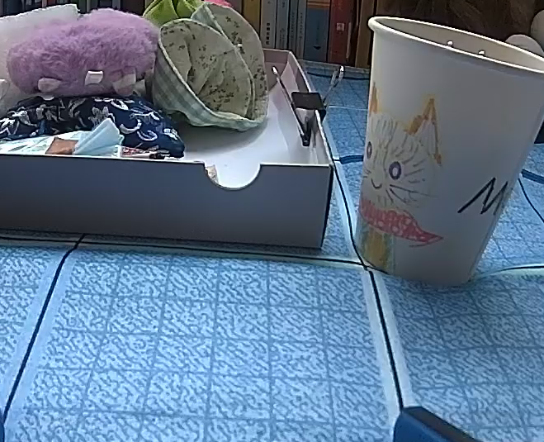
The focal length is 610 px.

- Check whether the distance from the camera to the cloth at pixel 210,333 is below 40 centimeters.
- yes
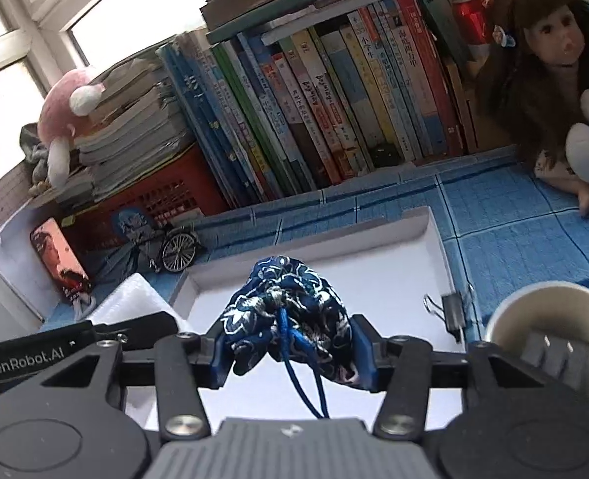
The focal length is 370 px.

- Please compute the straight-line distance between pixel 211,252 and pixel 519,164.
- approx. 44.1 centimeters
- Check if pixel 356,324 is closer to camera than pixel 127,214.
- yes
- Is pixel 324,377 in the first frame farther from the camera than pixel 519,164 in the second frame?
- no
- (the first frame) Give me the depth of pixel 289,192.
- approx. 23.2 centimeters
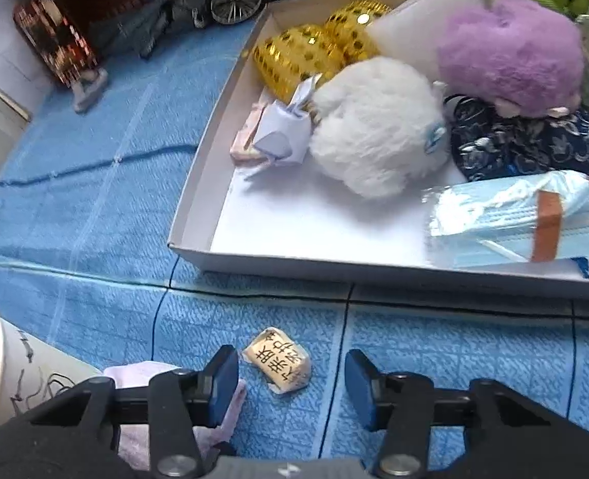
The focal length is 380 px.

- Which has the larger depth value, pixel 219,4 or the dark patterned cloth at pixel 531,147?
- pixel 219,4
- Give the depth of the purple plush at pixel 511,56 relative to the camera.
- approx. 14.2 centimeters
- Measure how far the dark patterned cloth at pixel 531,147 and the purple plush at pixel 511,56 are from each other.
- approx. 4.6 centimeters
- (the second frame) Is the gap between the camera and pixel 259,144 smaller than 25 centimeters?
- no
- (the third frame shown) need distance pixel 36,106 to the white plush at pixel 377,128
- approx. 52.2 centimeters
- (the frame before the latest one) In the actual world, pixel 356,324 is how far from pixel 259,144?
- approx. 44.7 centimeters
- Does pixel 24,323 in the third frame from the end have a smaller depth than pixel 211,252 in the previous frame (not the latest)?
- yes
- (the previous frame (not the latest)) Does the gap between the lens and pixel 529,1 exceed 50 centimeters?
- no
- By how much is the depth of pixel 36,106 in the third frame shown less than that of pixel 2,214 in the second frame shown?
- 10.7 centimeters
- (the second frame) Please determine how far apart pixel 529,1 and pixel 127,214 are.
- approx. 66.5 centimeters
